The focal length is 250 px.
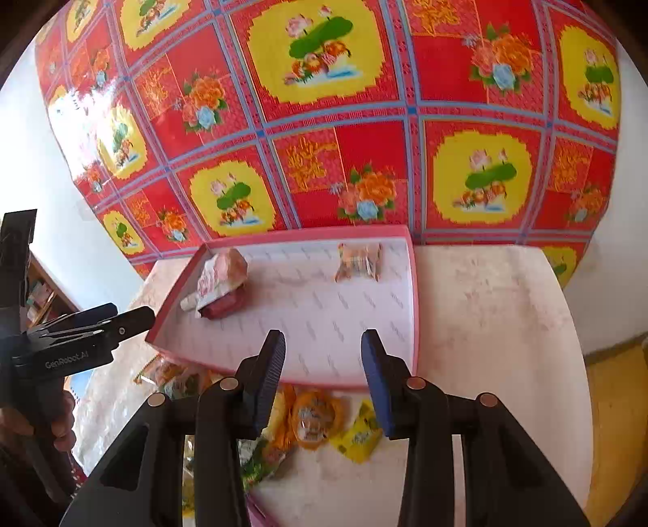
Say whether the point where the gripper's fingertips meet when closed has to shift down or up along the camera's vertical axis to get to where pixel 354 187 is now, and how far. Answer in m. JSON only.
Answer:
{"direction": "up", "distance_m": 0.125}

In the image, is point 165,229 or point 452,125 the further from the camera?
point 165,229

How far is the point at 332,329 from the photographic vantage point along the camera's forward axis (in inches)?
8.88

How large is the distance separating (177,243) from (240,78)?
291mm

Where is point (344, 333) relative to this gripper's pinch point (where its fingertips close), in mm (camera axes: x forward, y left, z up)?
(91, -17, -20)

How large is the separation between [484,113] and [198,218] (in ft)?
1.213

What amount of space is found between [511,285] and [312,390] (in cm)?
21.9

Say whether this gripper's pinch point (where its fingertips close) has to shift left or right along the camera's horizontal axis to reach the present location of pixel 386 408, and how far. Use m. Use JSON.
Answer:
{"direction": "right", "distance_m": 0.018}

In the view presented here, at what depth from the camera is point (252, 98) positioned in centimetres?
19.0

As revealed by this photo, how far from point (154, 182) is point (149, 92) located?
13.4 cm

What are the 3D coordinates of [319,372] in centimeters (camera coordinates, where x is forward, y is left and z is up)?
(19.9, 0.4, -8.6)

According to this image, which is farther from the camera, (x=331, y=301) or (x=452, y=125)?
(x=331, y=301)

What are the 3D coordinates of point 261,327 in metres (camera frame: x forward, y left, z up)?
(0.245, 0.066, -0.058)

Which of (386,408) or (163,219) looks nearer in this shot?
(386,408)

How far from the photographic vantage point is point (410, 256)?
0.237m

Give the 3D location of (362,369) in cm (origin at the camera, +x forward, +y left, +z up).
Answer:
(19.3, -3.1, -8.1)

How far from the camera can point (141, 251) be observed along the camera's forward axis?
40.2 cm

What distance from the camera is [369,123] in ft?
0.642

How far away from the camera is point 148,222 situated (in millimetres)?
336

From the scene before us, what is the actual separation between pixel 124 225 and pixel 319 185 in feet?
1.266

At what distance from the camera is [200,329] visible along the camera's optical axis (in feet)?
0.852

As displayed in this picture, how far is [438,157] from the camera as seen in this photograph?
0.204 m

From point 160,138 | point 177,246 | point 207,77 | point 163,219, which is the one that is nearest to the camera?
point 207,77

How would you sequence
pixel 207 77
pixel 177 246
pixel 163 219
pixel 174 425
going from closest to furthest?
pixel 174 425 → pixel 207 77 → pixel 163 219 → pixel 177 246

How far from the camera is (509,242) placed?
252mm

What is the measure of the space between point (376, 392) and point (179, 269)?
382 mm

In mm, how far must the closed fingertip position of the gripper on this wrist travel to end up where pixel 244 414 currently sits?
70
